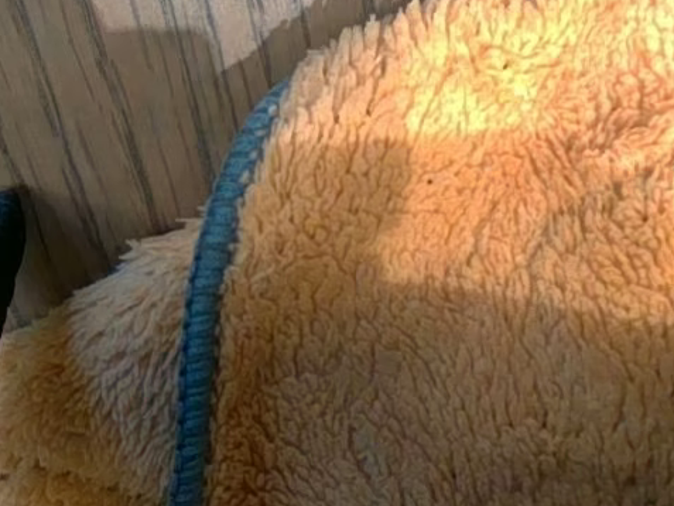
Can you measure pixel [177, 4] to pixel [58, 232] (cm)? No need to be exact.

approximately 3 cm

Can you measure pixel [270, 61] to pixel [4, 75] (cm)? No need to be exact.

approximately 3 cm

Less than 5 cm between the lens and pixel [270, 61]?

no

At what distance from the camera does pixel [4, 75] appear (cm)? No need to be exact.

approximately 10 cm

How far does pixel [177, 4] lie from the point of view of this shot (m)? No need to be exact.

approximately 0.10 m

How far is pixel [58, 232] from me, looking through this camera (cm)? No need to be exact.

approximately 12 cm

